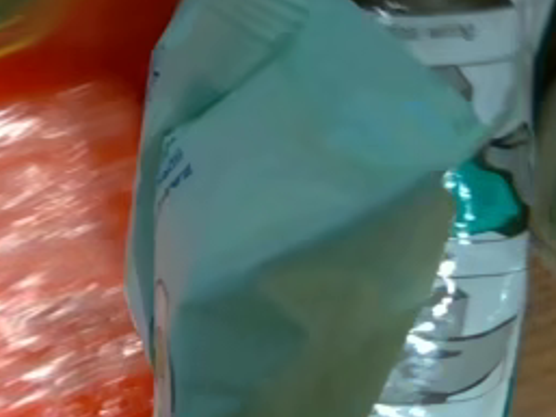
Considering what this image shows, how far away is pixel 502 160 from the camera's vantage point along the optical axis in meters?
0.142

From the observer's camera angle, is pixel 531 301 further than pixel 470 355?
Yes

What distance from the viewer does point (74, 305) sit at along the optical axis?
131 mm

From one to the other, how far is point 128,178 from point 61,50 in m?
0.025

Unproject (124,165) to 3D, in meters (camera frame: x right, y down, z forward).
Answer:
(-0.027, -0.008, 0.121)

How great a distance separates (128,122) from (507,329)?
0.334 feet

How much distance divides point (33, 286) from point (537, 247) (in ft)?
0.356

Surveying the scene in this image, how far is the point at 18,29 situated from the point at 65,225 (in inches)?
1.38

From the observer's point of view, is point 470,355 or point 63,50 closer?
point 63,50

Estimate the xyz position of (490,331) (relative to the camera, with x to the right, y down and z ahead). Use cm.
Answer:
(4.8, 2.8, 16.4)

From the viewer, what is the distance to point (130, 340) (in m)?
0.138

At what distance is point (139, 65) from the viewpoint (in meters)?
0.114

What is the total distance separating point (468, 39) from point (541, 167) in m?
0.039

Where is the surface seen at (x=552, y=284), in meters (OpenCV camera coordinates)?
(0.075, 0.021, 0.198)

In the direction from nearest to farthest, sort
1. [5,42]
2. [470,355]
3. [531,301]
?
[5,42]
[470,355]
[531,301]

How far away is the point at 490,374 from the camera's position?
0.172 metres

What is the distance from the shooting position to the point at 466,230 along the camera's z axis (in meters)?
0.147

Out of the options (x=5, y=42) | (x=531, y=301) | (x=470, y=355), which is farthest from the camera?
(x=531, y=301)

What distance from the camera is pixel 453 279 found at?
0.153 meters

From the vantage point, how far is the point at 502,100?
136 millimetres

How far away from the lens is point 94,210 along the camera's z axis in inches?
4.85

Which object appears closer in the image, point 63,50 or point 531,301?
point 63,50

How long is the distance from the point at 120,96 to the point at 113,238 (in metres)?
0.027
